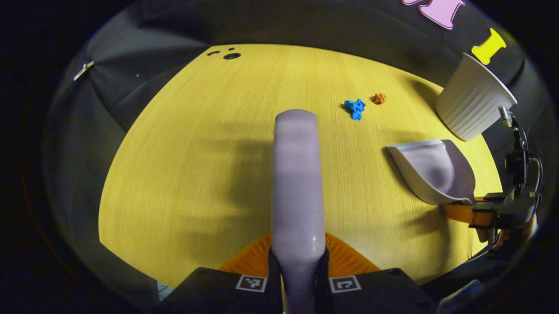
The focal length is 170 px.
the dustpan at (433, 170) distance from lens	23.9 centimetres.
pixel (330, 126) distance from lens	28.7 centimetres.
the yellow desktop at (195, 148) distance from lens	25.3 centimetres.
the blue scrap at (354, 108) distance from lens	29.2 centimetres.
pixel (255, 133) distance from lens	27.4 centimetres.
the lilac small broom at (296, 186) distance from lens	11.1 centimetres.
